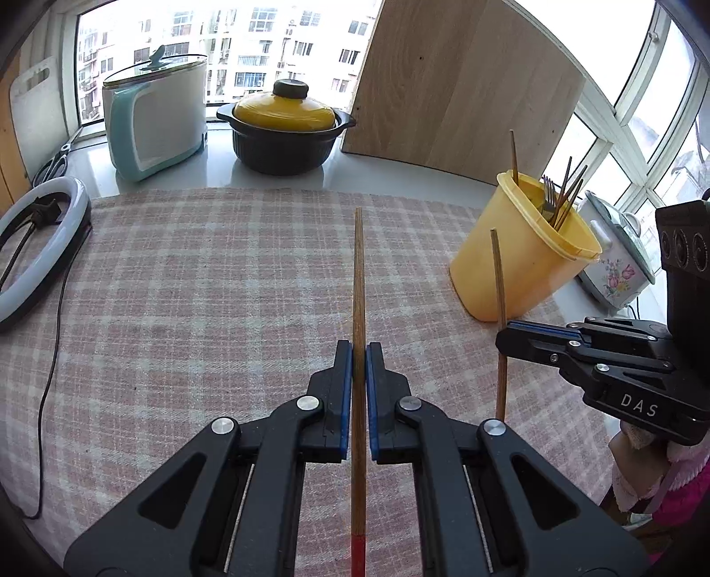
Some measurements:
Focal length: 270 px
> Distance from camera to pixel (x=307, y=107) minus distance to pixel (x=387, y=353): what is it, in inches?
2.7 inches
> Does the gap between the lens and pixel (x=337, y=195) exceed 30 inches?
No
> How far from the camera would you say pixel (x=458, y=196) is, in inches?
18.5 inches
